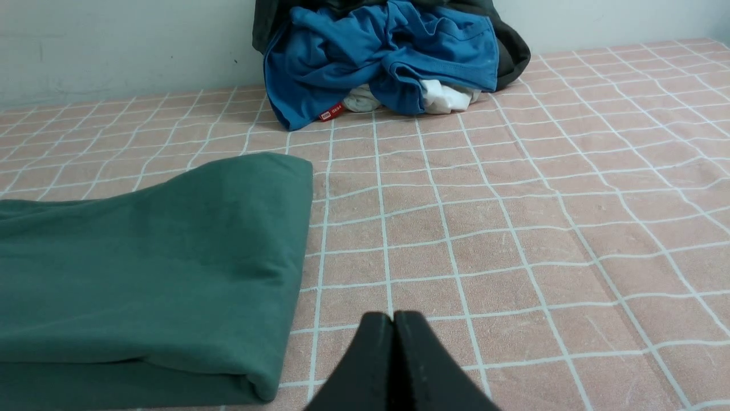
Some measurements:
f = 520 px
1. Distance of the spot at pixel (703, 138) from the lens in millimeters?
Roughly 486mm from the viewpoint.
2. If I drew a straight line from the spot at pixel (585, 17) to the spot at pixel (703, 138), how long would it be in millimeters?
Roughly 308mm in a straight line.
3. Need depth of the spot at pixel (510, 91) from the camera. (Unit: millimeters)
Close to 636mm.
